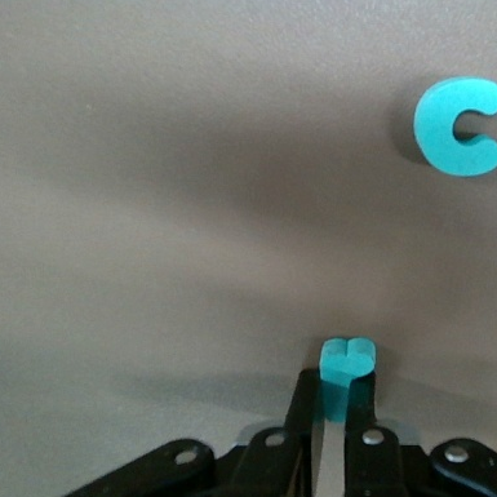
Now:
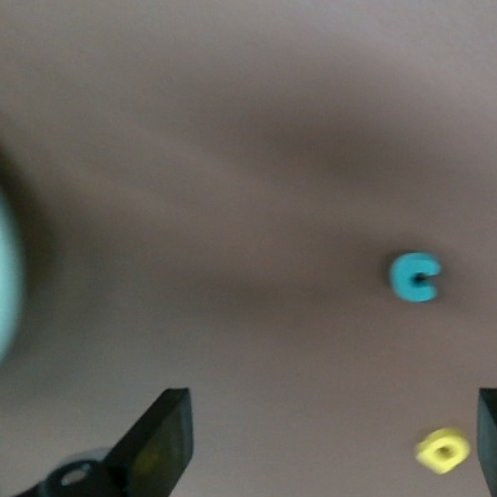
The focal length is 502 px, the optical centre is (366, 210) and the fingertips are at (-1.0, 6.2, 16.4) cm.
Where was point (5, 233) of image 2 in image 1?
out of view
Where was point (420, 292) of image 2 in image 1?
[473, 156]
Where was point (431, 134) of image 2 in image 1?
out of view
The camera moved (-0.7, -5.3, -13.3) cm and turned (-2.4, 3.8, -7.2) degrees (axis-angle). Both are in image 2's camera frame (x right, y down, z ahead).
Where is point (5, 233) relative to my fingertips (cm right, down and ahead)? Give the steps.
Same point in image 1: out of view, so can't triangulate
Estimated depth ≈ 22.1 cm
Right of the camera ≈ -16.1 cm
Down from the camera ≈ 1.0 cm
Offset = (right, down, depth) - fingertips = (-16.1, 1.0, 22.1) - (-1.0, 6.2, 16.4) = (-15.1, -5.2, 5.7) cm
Is that point where the fingertips would close? no
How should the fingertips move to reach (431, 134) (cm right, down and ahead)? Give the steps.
Same point in image 1: out of view, so can't triangulate
Estimated depth ≈ 23.6 cm
Right of the camera = (x - centre x) × depth / focal length = (431 - 366) × 23.6 / 502 = 3.1 cm
Down from the camera = (y - centre y) × depth / focal length = (134 - 210) × 23.6 / 502 = -3.6 cm
Offset = (right, down, depth) - fingertips = (3.1, -3.6, 23.6) - (-1.0, 6.2, 16.4) = (4.1, -9.8, 7.2) cm
Is that point where the fingertips would close? no
